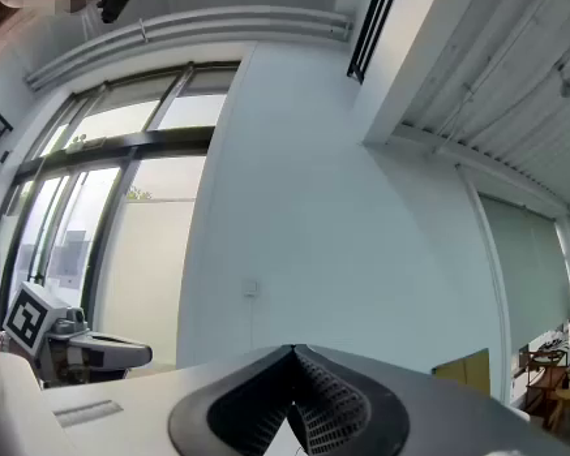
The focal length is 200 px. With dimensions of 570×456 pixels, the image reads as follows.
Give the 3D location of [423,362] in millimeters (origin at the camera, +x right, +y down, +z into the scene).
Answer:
(826, 788, 853)

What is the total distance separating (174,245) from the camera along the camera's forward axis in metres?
1.42

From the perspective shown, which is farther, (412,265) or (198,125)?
(198,125)

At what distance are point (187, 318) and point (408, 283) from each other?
130.6 centimetres

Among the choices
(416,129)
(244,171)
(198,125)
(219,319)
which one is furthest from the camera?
(198,125)

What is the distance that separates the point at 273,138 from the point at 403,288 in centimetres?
141.9

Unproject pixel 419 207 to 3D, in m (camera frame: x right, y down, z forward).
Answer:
(1.023, -0.173, 1.327)

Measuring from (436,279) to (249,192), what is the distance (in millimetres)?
1380

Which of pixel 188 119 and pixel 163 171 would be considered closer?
pixel 163 171

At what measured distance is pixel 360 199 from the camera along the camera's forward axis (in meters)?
1.30

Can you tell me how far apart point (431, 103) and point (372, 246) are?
145.1 centimetres

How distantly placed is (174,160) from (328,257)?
1.79 meters

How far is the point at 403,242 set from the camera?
1186 millimetres

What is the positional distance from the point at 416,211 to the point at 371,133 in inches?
28.26

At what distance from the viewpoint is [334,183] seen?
1.34 meters

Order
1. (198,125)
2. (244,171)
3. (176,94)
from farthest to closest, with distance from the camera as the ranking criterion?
(176,94) → (198,125) → (244,171)

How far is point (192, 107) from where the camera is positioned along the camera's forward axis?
231.2 centimetres

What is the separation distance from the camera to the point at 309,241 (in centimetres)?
114.2

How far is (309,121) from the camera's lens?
5.353 ft

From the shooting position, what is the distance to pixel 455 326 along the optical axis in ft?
3.12

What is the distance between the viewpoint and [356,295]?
101.9 centimetres

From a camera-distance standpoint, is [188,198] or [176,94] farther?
[176,94]

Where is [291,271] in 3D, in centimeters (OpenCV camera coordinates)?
(3.5, 24.0, 105.8)
